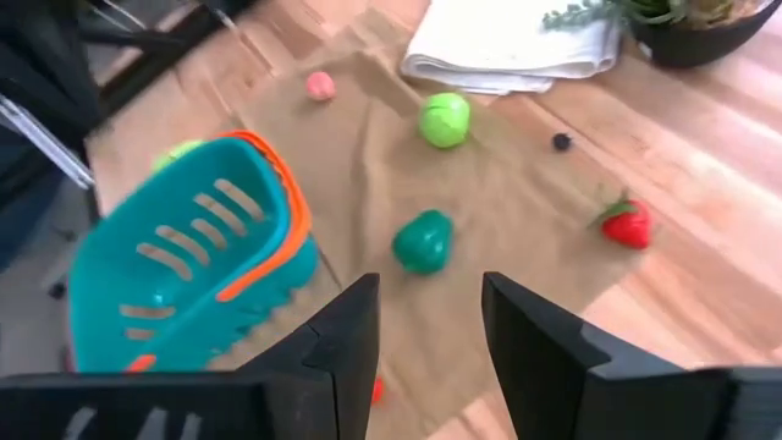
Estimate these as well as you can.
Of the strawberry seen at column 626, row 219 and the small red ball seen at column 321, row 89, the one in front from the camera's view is the strawberry.
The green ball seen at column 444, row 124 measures 5 cm across.
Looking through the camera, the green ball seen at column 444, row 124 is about 37 cm away.
